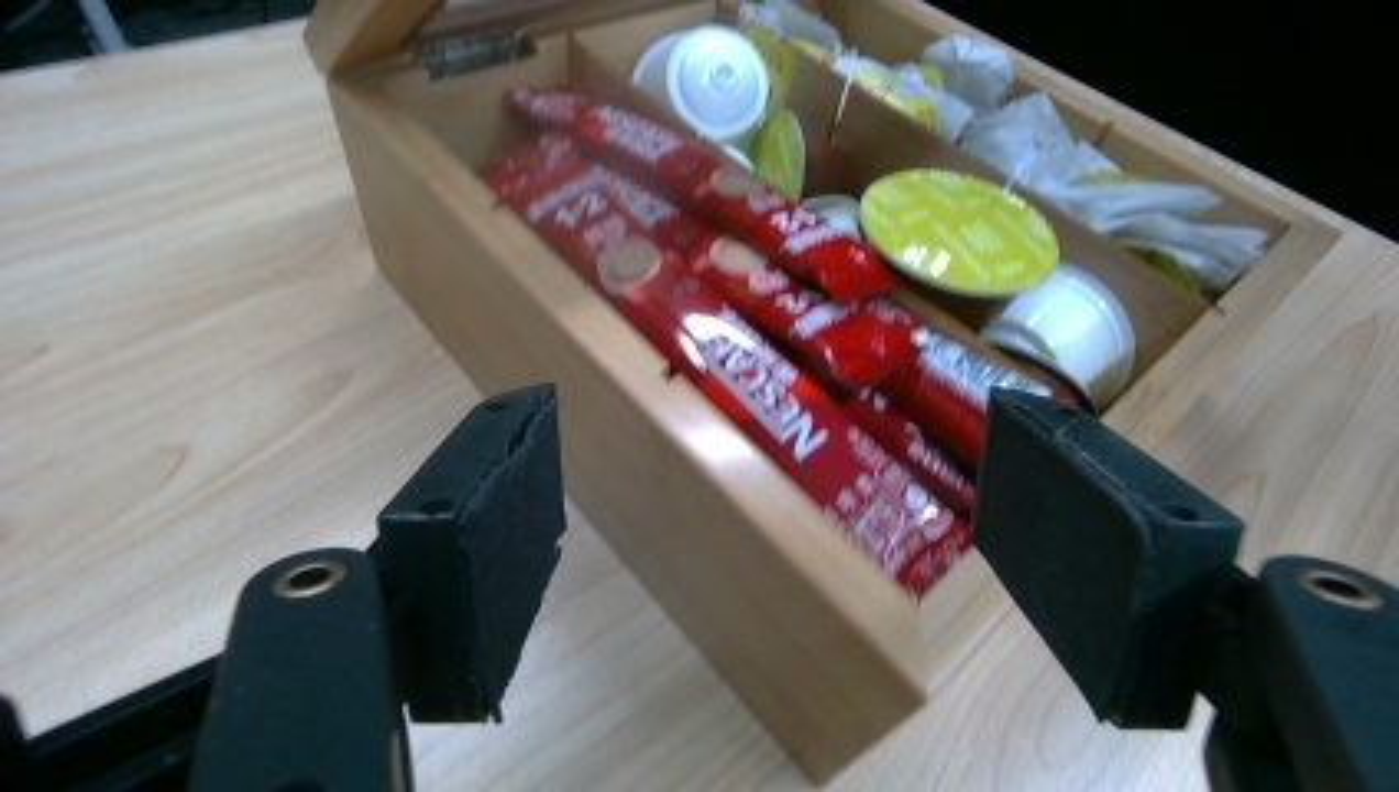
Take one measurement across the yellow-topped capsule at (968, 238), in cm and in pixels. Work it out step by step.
True size ≈ 5.2 cm
Opposite edges: (868, 189), (1045, 277)
Size in pixels = √((1045 − 868)² + (277 − 189)²) = 198 px
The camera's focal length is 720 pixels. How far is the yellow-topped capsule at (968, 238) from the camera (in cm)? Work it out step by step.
Distance = focal length × true size ÷ size in pixels = 720 × 5.2 ÷ 198 = 18.9 cm
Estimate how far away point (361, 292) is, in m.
0.257
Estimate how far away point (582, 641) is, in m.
0.191
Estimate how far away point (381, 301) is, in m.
0.256
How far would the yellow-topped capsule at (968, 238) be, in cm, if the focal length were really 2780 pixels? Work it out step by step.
Distance = focal length × true size ÷ size in pixels = 2780 × 5.2 ÷ 198 = 73.0 cm
